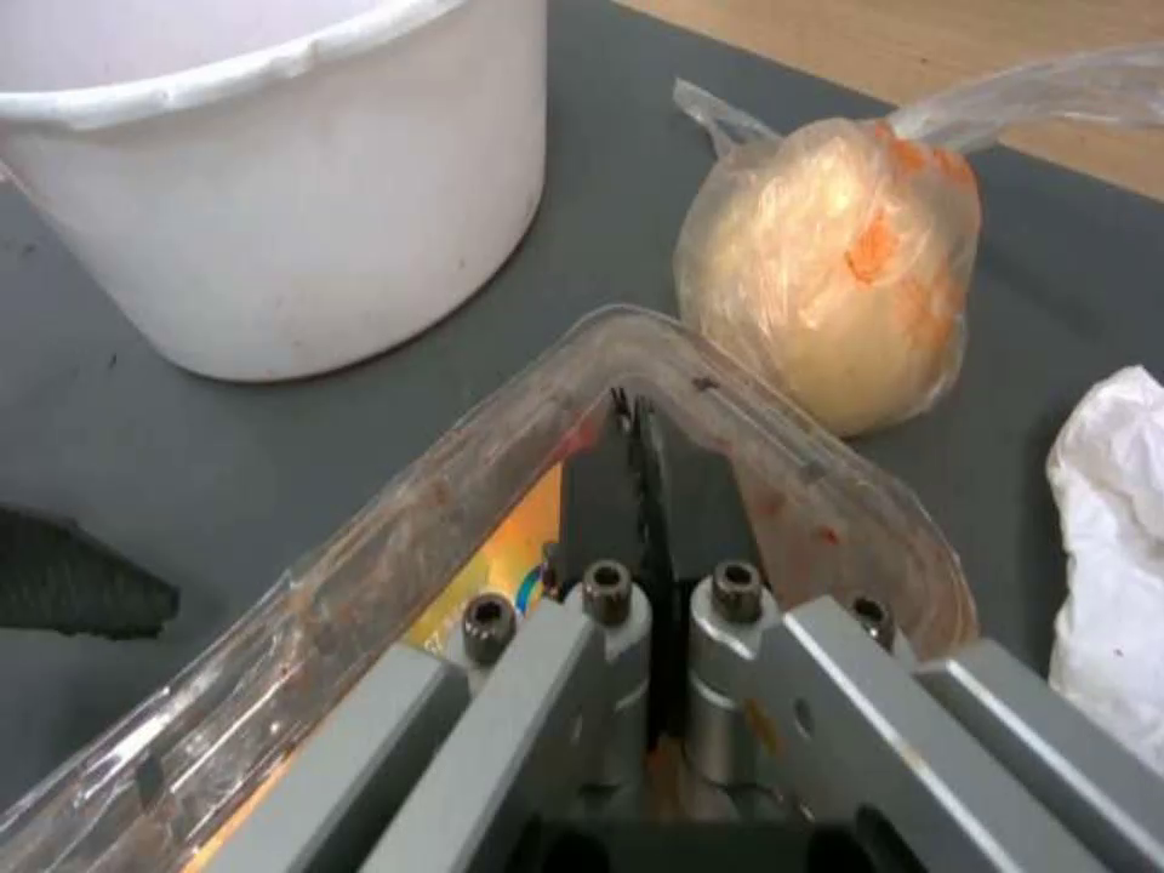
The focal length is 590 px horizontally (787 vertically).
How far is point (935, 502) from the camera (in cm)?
16.8
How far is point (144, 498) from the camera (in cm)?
19.8
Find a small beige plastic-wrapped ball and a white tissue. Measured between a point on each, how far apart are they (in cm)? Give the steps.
Small beige plastic-wrapped ball: at (831, 238), depth ≈ 15.9 cm
White tissue: at (1105, 464), depth ≈ 14.6 cm
Difference across the image ≈ 7.8 cm
Depth difference = 15.9 - 14.6 = 1.3 cm
Straight-line distance = √(difference across the image² + depth difference²) = √(7.8² + 1.3²) = 7.9 cm
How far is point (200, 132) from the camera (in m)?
0.156
